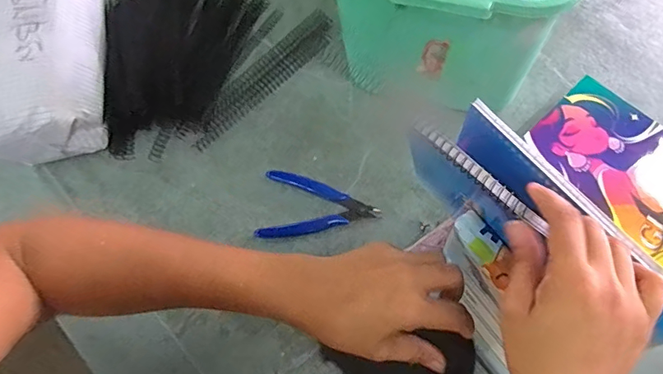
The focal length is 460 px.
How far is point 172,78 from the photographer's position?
0.55m

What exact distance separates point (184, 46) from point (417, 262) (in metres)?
0.40

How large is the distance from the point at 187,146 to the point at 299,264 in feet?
0.88

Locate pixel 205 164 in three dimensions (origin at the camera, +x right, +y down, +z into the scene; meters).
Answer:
(-0.133, -0.026, 0.530)

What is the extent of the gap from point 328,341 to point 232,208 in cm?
23.2

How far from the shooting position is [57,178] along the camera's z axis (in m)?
0.55

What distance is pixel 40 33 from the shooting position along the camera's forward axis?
519 mm

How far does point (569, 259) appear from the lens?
23.1 cm

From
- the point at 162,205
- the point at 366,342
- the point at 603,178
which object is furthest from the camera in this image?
the point at 162,205

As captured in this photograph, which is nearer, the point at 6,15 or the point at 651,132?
the point at 651,132

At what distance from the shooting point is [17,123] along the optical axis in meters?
0.48

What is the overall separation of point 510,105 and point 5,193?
0.56 metres

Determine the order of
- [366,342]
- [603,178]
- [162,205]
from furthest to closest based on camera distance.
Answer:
[162,205] > [603,178] > [366,342]

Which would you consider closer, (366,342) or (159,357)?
(366,342)

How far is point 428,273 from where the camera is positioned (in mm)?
318

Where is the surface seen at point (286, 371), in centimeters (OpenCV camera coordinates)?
(-3.7, 16.4, 43.4)

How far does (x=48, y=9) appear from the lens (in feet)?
1.76

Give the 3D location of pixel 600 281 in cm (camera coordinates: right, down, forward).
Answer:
(14.2, 5.0, 22.9)

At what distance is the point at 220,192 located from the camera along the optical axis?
0.51m

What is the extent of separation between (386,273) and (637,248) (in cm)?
15.8

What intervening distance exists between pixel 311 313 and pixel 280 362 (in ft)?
0.52

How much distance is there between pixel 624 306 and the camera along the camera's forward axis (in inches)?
9.03

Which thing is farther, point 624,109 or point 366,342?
point 624,109
